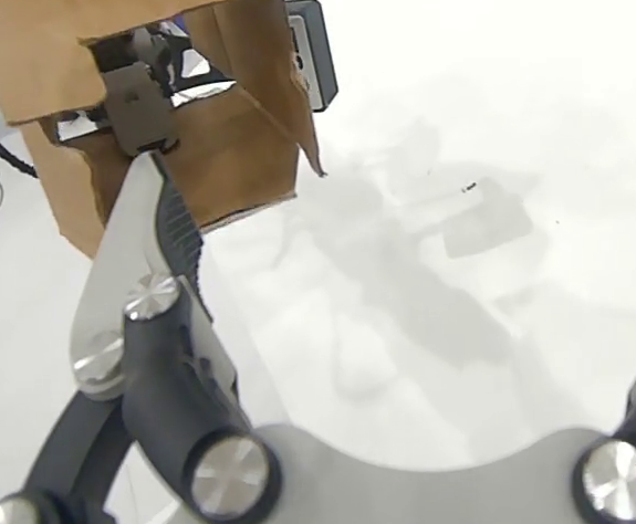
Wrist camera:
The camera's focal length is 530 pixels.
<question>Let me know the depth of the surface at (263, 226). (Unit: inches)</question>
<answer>About 20.4 in from the camera.</answer>
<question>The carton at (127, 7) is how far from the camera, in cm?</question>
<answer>12.7 cm.</answer>
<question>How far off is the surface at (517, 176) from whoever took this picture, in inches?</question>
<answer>15.0 in, roughly.</answer>
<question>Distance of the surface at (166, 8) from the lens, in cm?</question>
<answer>Maybe 12.6 cm.</answer>
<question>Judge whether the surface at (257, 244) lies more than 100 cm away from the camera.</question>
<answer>no</answer>
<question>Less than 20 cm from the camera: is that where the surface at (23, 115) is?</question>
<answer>yes</answer>
